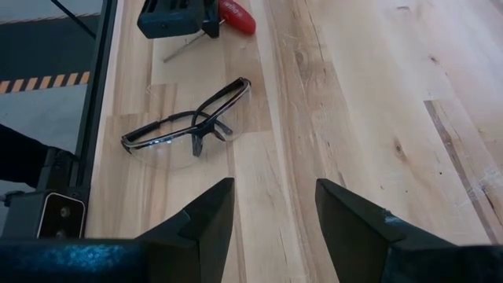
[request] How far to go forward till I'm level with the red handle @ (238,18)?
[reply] 258 mm
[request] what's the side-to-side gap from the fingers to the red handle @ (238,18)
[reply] left by 29 mm
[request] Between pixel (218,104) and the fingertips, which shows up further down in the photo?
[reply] the fingertips
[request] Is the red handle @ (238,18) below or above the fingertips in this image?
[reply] above
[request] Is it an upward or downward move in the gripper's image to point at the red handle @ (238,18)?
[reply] up
